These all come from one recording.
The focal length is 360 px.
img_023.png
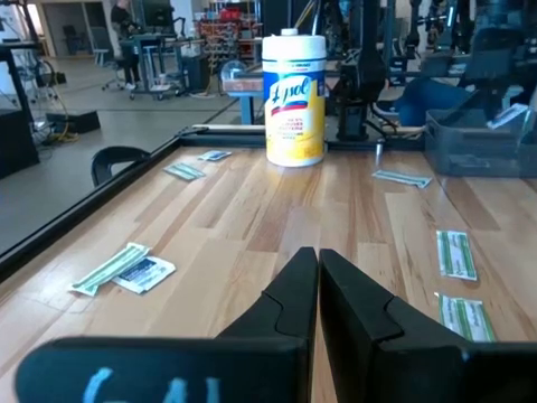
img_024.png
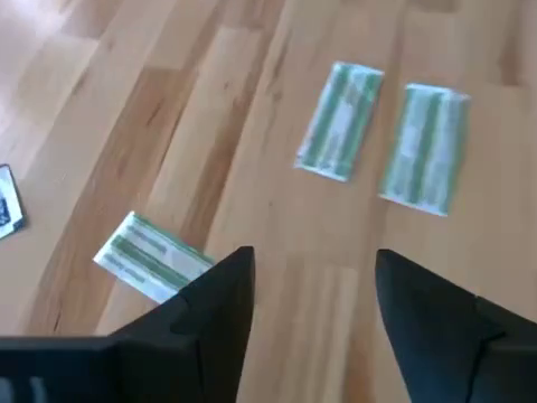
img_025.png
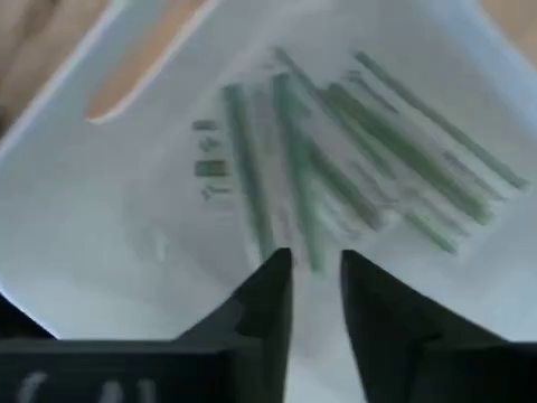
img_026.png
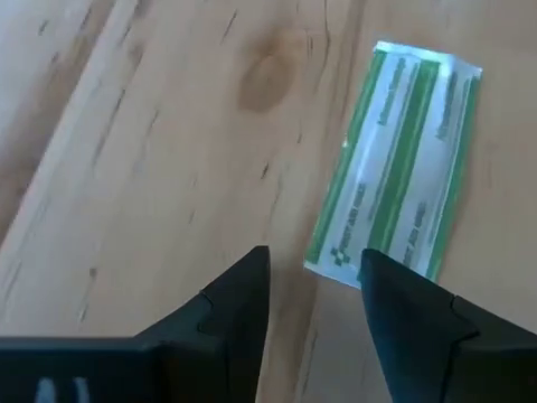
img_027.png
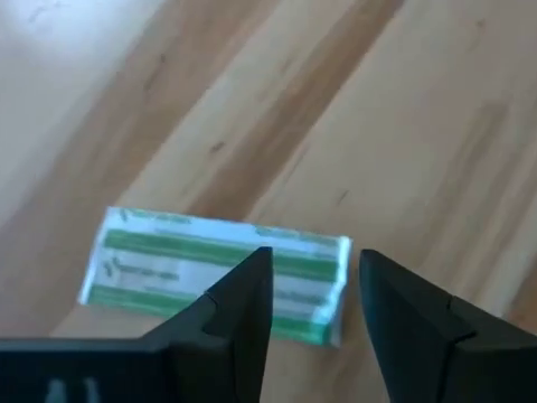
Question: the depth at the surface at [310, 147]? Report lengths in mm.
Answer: 135 mm

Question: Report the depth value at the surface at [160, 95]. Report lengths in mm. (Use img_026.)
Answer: 130 mm

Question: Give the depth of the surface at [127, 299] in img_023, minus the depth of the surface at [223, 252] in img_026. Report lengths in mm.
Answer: 240 mm

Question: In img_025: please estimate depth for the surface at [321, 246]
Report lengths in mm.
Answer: 167 mm

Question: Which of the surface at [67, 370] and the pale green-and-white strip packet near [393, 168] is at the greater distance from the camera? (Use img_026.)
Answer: the pale green-and-white strip packet near [393, 168]

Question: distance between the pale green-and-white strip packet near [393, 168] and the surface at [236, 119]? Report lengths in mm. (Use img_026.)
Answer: 56 mm

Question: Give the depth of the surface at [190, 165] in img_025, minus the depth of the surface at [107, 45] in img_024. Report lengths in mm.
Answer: -120 mm

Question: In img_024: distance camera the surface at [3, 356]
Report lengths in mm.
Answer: 35 mm

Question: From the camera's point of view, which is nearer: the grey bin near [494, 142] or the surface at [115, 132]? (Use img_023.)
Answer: the grey bin near [494, 142]

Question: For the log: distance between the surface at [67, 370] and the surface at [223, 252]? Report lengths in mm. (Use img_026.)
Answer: 78 mm

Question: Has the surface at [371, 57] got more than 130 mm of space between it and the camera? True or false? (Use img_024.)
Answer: true

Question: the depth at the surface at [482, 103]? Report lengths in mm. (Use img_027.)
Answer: 130 mm

